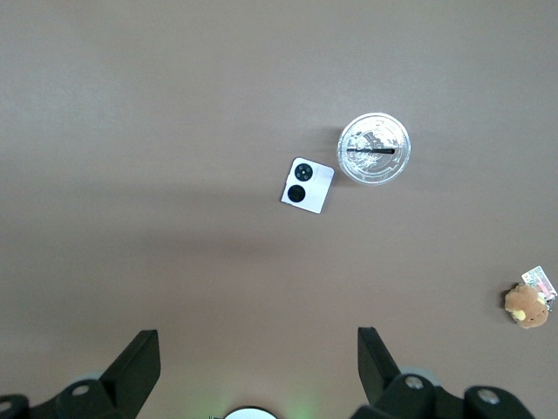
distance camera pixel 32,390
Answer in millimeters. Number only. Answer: 733
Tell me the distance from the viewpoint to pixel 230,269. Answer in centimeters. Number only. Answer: 65.0
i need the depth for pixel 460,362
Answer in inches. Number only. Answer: 25.8
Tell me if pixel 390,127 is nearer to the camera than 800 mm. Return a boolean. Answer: true
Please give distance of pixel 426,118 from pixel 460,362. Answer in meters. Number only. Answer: 0.475
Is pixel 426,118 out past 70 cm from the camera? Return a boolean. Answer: false
